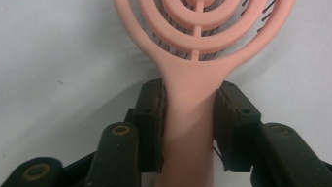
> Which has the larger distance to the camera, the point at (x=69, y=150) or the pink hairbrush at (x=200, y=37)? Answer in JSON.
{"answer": "point at (x=69, y=150)"}
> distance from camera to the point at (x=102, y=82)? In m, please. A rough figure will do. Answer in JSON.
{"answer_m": 0.11}
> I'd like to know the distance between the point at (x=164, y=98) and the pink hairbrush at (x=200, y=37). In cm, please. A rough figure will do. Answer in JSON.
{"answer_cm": 3}
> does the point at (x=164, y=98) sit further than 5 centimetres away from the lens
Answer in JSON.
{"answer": true}
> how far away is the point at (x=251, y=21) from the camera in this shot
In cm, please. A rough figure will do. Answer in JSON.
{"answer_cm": 8}
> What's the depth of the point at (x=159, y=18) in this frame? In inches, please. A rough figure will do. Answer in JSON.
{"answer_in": 3}
